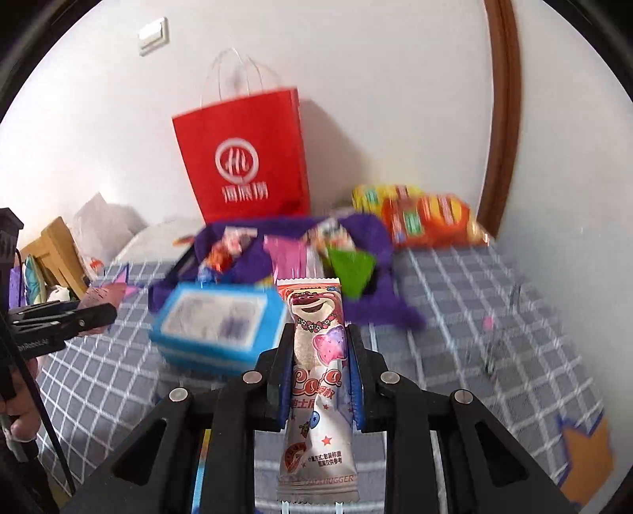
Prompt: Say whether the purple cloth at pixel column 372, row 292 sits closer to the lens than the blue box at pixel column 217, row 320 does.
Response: no

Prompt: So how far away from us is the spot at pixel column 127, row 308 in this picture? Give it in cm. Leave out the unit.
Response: 31.9

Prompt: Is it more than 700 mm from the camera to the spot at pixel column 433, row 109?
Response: no

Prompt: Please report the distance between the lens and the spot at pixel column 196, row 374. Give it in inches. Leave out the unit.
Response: 9.0

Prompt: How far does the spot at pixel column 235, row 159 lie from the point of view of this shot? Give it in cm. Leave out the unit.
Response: 38.3

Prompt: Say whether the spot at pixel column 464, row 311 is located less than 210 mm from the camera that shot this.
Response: no

